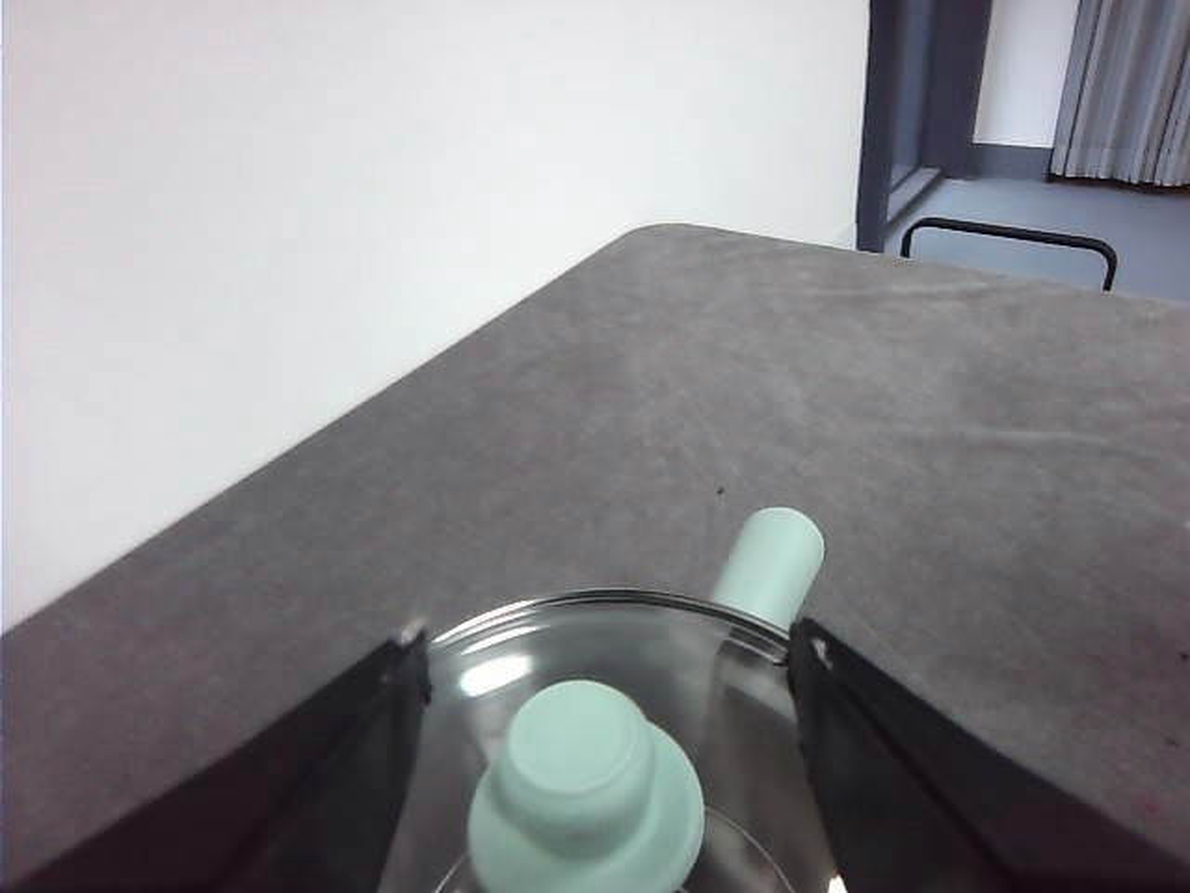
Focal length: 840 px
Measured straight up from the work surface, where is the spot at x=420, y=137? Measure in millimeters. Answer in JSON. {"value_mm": 162}
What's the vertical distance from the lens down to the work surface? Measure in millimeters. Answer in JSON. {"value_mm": 331}
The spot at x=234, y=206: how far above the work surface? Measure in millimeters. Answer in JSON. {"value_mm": 165}
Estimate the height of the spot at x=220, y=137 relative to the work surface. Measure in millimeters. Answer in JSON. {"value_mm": 205}
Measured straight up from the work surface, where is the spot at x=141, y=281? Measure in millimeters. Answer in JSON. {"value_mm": 146}
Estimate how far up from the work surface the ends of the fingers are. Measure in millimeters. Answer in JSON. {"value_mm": 235}
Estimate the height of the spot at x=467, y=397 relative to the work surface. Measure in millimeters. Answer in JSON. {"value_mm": 0}
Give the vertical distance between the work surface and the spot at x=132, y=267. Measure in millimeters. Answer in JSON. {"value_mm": 155}
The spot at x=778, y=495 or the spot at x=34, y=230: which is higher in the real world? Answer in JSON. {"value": "spot at x=34, y=230"}
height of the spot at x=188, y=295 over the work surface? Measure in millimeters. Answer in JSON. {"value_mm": 127}
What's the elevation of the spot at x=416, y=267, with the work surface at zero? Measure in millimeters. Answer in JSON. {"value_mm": 75}
